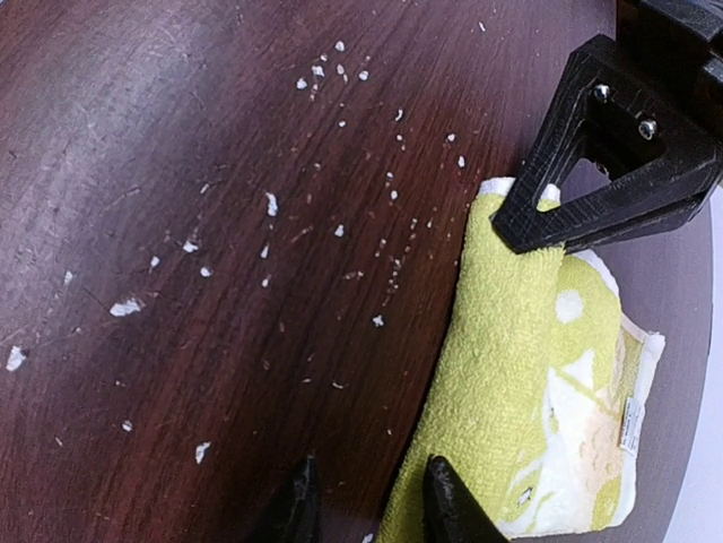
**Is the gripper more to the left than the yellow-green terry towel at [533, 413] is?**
Yes.

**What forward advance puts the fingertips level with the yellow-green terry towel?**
2.4 cm.

